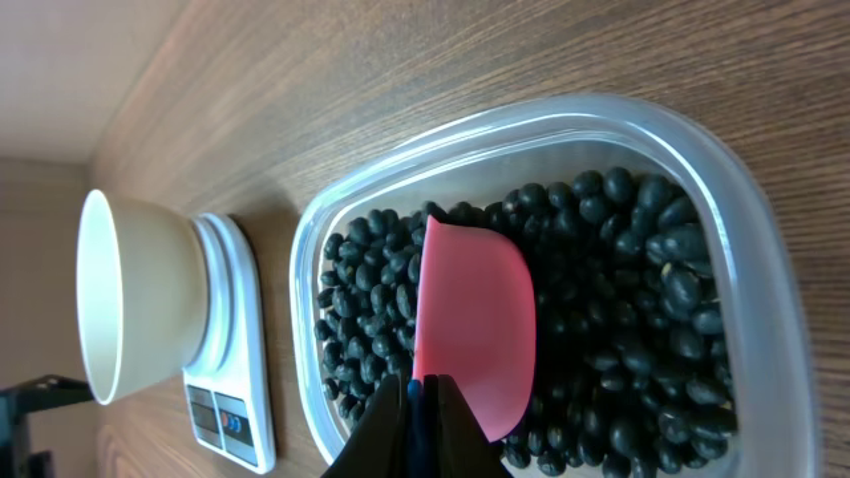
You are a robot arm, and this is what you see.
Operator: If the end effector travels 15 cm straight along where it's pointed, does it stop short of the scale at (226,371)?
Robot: Yes.
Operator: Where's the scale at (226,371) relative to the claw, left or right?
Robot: Left.
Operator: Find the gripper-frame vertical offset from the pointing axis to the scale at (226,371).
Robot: 17.7 cm down.
